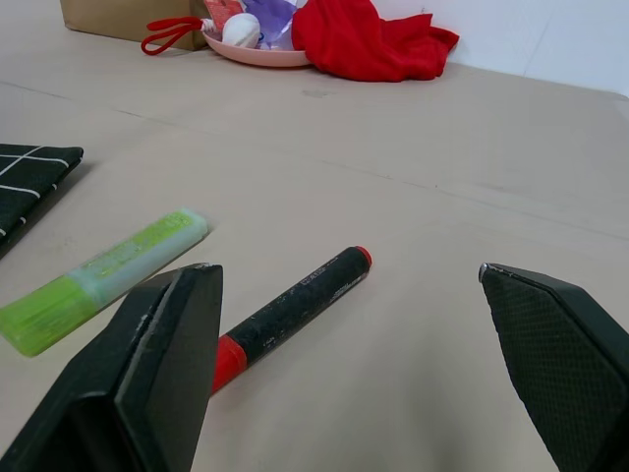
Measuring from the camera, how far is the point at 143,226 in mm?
227

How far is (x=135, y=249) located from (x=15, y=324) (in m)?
0.058

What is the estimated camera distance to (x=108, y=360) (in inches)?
2.26

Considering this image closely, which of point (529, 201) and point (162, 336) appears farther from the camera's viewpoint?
point (529, 201)

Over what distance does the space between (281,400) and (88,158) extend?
236mm

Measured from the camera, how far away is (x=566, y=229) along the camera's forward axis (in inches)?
10.06

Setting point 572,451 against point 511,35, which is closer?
point 572,451

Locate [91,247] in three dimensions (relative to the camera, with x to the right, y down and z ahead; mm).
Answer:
(-120, 6, 210)

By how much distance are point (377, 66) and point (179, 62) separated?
0.245 metres

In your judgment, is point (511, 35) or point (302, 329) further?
point (511, 35)

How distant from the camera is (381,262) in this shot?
21.7 centimetres

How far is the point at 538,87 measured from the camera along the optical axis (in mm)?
553

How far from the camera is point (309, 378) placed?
15.8 centimetres

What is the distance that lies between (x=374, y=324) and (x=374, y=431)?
52mm

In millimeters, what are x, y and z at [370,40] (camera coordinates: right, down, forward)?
(72, -240, 474)

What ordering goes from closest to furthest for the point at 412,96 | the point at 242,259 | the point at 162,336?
1. the point at 162,336
2. the point at 242,259
3. the point at 412,96

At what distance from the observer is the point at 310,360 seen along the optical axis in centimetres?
16.5

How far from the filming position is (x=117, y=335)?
2.42 inches

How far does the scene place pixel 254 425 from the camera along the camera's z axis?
0.459 ft

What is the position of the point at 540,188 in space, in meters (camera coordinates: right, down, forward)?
(0.175, -0.037, 0.296)

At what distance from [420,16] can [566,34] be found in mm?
207

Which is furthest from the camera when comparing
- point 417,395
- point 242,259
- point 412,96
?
point 412,96

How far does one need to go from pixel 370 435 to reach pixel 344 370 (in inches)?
1.13
